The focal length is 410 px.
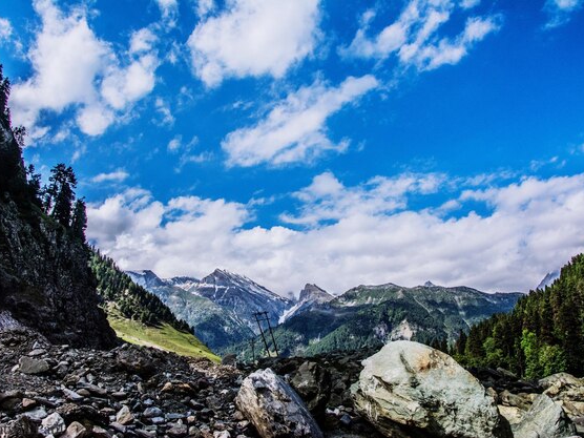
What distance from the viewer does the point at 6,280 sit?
2575 inches

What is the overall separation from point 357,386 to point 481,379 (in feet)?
130

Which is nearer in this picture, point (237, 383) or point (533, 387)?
point (237, 383)

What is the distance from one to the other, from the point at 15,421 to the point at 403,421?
14127 millimetres

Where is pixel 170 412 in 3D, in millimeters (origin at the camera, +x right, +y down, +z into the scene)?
(-4682, 7481, 15970)

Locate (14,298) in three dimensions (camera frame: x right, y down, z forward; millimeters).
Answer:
(-43436, 12503, 65124)

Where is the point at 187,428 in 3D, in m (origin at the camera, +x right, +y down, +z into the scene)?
(-3.65, 7.32, 14.44)

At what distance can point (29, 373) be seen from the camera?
17440 mm

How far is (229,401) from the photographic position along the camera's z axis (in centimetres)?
1759

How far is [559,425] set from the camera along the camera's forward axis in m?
21.3

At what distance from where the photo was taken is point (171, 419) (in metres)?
15.0

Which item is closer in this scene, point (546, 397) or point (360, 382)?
point (360, 382)

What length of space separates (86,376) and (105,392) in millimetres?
2957

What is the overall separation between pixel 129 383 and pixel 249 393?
5.89 meters

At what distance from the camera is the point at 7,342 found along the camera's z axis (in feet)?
74.5

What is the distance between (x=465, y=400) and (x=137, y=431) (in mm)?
13269

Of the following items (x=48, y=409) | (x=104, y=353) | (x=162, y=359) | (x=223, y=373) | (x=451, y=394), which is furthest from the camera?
(x=223, y=373)

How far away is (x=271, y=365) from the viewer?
1959 inches

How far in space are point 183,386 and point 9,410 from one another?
7.16 m

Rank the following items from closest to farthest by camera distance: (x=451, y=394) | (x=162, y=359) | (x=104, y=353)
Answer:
(x=451, y=394) < (x=104, y=353) < (x=162, y=359)

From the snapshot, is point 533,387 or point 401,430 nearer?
point 401,430

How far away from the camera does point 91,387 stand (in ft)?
51.9

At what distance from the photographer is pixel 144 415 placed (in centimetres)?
1457
